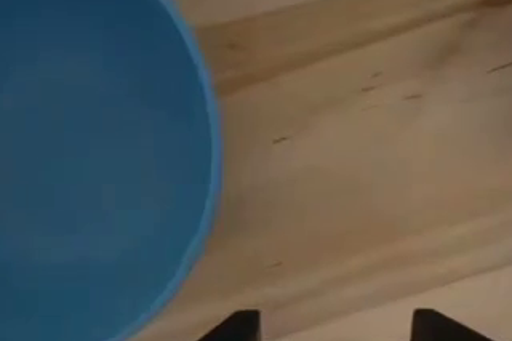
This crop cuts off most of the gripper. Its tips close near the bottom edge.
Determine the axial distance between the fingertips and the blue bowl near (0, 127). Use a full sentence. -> Only counting the approach direction, the blue bowl near (0, 127) is forward of the fingertip plane by 4.7 in.
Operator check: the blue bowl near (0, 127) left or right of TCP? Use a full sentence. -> The blue bowl near (0, 127) lies to the gripper's left.
